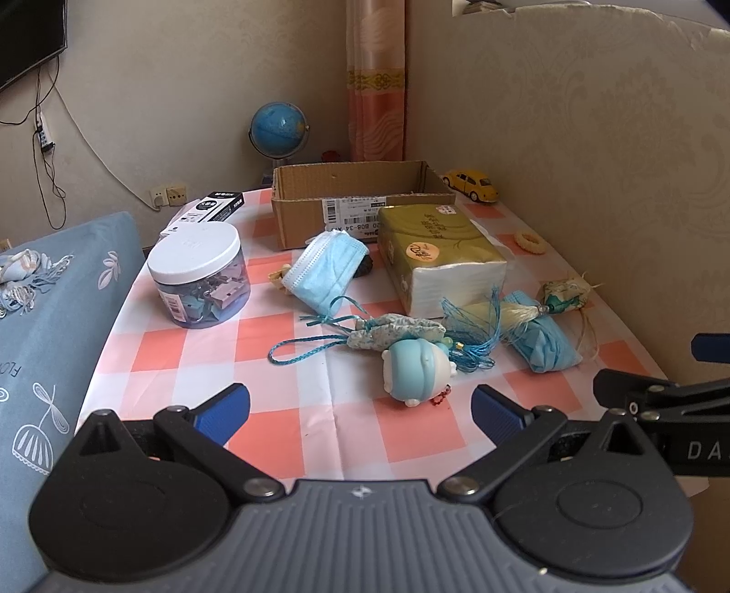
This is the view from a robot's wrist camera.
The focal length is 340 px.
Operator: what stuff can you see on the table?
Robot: a clear jar with a white lid, a cardboard box, a tissue pack, a face mask, a yellow toy car, a blue and white round toy and some corded, tasselled items.
Operator: How far off is the surface at (106, 193) from whoever took this picture, in centimeters?
Robot: 113.5 centimeters
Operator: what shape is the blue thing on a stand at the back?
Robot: round, like a ball
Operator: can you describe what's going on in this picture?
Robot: a black robot gripper with blue pads is reaching toward a table with a red and white checked cloth. the table is cluttered with household bits and small toys, and there's a patterned wall behind it.
Operator: How far is the globe near (278, 127) away from the yellow toy car near (472, 182), in centimeters?
Robot: 79.1 centimeters
Operator: Measure how much further back the surface at (330, 135) is relative to the black box near (219, 205). I need it in centimeters.
Robot: 76.9 centimeters
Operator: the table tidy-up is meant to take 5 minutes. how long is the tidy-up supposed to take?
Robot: 5 minutes
Operator: Distance from camera to the folded blue mask near (542, 335): does it exceed 50 centimeters?
Robot: No
